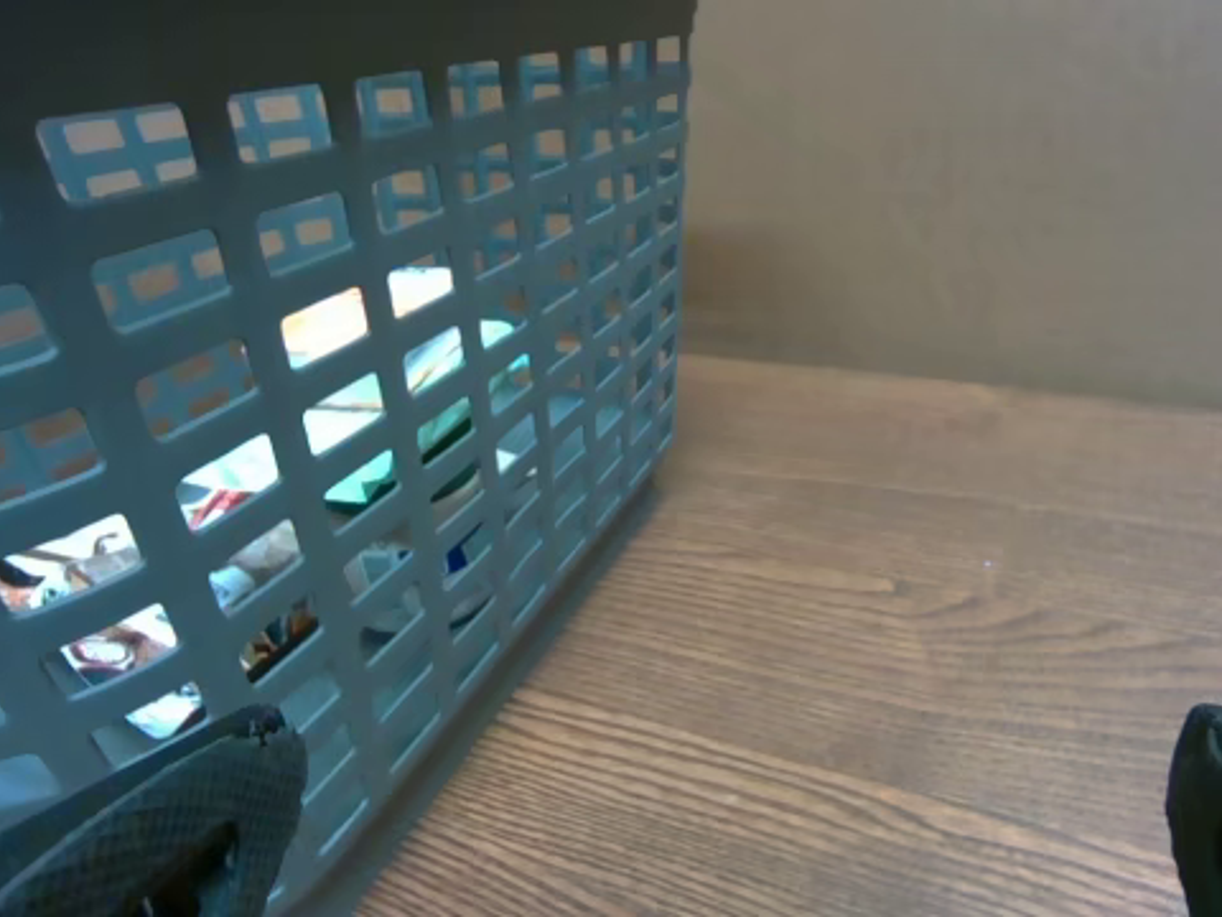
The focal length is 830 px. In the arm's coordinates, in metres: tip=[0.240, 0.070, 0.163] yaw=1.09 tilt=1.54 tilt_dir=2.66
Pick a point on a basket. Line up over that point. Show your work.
Basket: pixel (286, 383)
Going straight down, the gripper lands: below the picture
Error right in the picture ≈ -0.100 m
Error up in the picture ≈ 0.109 m
Picture right, in the arm's axes = (cos(yaw), sin(yaw)) = (cos(1.09), sin(1.09)) = (0.462, 0.887)
Picture up, in the arm's axes = (-sin(yaw), cos(yaw)) = (-0.887, 0.462)
Move = error right × picture right + error up × picture up = -0.100 × (0.462, 0.887) + 0.109 × (-0.887, 0.462) = (-0.143, -0.038) m
New position = tip + move = (0.240, 0.070) + (-0.143, -0.038) = (0.097, 0.032) m
Distance to move = √((-0.143)² + (-0.038)²) = 0.148 m
Lined up already (within 0.02 m)? 0.148 ≥ 0.02, so no
